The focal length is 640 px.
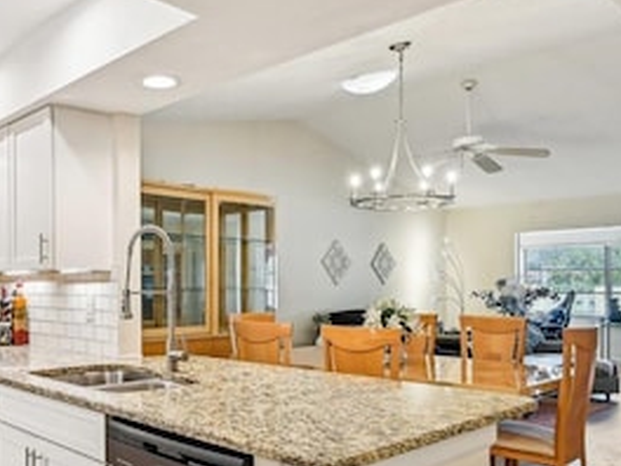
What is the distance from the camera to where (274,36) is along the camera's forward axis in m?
2.40

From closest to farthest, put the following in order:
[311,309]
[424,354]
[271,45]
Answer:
[271,45] < [424,354] < [311,309]

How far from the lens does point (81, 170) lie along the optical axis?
125 inches

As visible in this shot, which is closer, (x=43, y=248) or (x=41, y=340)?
(x=43, y=248)

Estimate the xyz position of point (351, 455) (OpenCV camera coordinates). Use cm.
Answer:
(8, 47, 134)

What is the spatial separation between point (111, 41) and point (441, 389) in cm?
183

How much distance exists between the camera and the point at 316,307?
24.6 ft

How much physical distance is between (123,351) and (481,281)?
7.91m

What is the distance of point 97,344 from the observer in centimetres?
330

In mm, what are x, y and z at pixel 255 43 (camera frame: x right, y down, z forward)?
(-225, -702, 2462)

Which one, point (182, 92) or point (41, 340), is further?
point (41, 340)

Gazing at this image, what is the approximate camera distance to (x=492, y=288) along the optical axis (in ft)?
33.4

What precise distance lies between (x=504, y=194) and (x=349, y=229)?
2.62 meters

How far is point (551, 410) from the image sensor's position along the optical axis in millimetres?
4229

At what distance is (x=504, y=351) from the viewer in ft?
11.8

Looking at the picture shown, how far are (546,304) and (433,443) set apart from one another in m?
8.62

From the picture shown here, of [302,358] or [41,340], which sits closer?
[41,340]

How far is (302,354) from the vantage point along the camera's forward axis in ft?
17.2

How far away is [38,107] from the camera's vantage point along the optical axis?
311 centimetres

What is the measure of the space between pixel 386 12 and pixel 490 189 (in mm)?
7502

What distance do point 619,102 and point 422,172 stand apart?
233cm

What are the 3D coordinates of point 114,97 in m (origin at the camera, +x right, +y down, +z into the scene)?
(-0.96, -0.64, 3.04)

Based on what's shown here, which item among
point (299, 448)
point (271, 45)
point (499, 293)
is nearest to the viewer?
point (299, 448)
